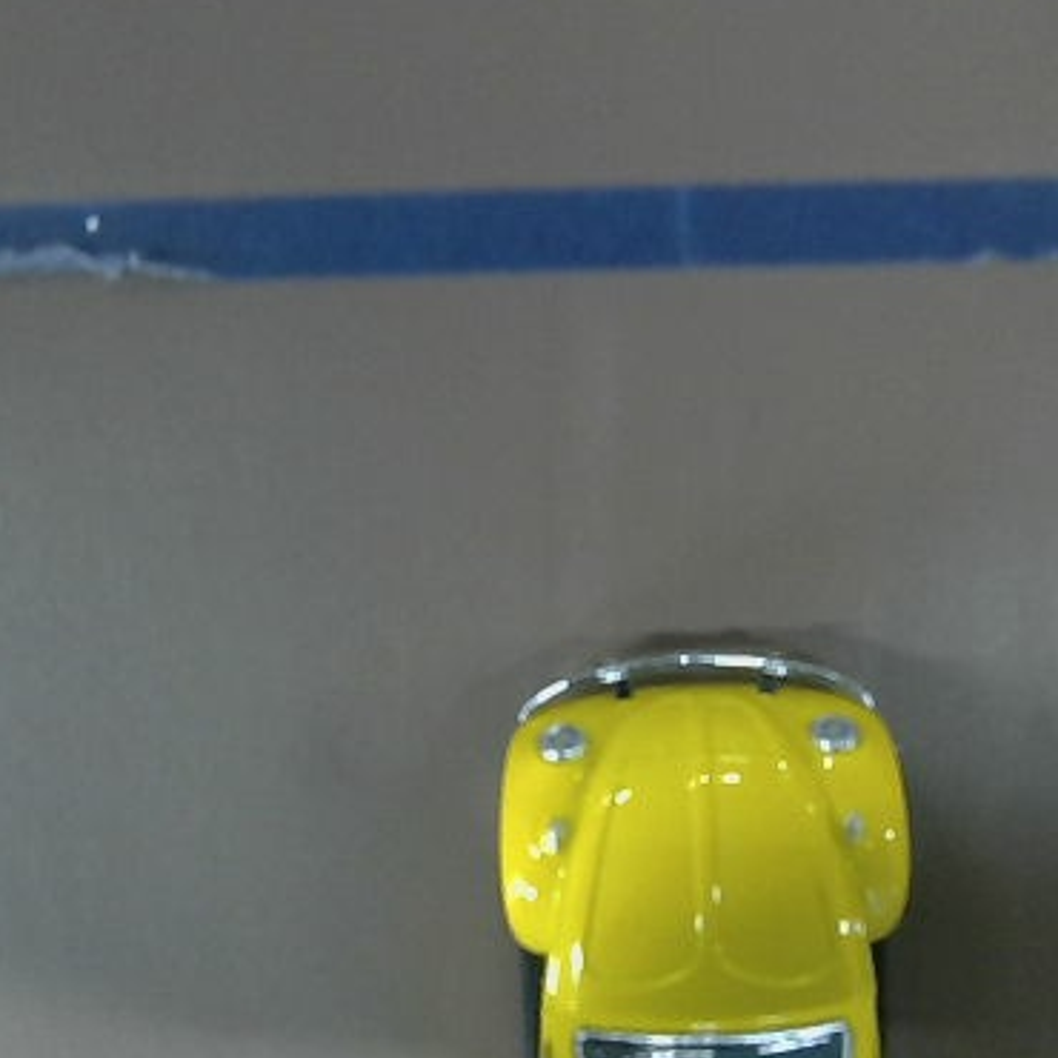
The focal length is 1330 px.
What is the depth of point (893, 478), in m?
0.165
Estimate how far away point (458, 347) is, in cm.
16.3
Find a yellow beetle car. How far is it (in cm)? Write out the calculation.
Position in the image: (704, 830)
Edge pixels: (541, 1005), (873, 1005)
Apparent span = 873 − 541 = 332 px
Real span ≈ 3.6 cm
Distance from the camera = focal length × real span / apparent span = 1330 × 3.6 / 332 = 14.4 cm
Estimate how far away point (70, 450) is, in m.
0.166
